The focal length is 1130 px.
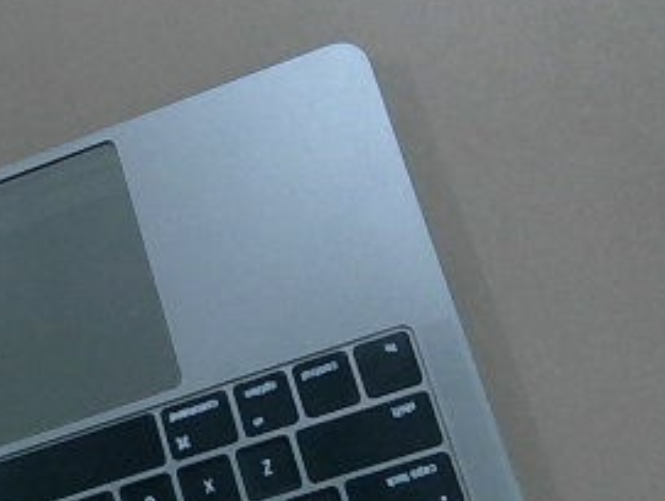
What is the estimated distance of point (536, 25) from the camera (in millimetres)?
363

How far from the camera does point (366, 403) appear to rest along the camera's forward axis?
336 mm

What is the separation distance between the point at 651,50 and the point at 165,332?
168 millimetres

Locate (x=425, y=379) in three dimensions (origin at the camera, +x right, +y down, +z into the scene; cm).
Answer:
(2.7, 3.8, 33.6)

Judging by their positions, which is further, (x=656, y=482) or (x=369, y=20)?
(x=369, y=20)

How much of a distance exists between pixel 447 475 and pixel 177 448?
0.080 meters

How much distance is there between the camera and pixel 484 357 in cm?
34.3

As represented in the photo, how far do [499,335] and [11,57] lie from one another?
188 millimetres

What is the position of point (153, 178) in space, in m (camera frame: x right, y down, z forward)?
(-0.057, -0.023, 0.359)

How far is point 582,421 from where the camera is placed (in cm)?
33.6

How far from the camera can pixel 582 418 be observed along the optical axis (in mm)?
336

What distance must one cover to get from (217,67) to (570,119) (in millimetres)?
112

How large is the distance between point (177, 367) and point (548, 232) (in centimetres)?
11.8

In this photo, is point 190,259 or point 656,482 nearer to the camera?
point 656,482

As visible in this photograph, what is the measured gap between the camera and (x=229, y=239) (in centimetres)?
35.2

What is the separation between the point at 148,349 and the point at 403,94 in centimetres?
11.2

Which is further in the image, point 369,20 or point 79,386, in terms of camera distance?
point 369,20

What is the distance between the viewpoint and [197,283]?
0.350m

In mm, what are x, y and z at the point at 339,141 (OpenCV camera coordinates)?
(2, -33, 355)

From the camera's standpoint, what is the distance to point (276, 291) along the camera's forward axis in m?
0.346

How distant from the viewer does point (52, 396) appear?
0.347m
